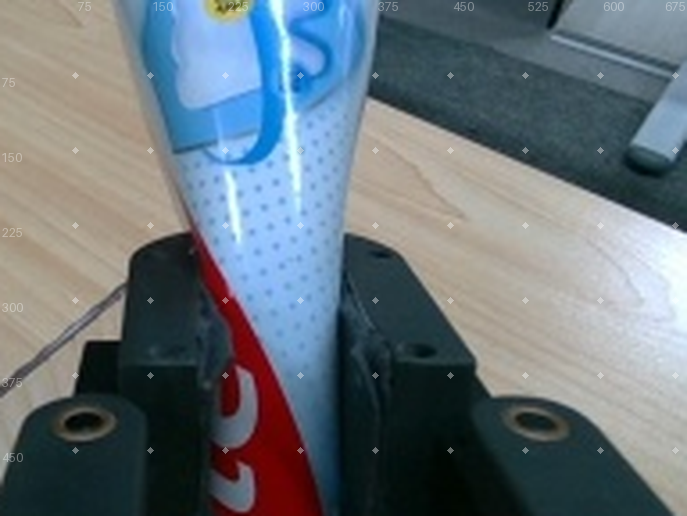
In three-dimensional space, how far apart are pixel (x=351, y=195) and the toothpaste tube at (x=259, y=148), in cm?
25.3 cm
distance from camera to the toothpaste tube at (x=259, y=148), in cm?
8.3 cm
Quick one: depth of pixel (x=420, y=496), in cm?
7.9 cm
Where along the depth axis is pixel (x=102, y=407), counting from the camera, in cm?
6.8 cm
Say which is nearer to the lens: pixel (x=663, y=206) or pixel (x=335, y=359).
Pixel (x=335, y=359)
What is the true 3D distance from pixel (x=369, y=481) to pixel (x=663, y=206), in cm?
126.1 cm
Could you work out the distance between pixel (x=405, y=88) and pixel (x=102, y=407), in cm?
135.3 cm
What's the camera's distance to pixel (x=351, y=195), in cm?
33.6 cm
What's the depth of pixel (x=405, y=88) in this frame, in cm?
138.0 cm
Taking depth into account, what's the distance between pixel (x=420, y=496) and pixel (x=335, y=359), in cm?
1.7 cm
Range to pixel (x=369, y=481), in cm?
8.0 cm
